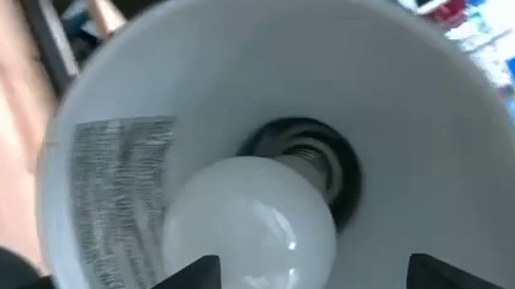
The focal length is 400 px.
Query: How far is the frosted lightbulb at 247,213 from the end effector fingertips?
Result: Around 0.03 m to the frosted lightbulb at 247,213.
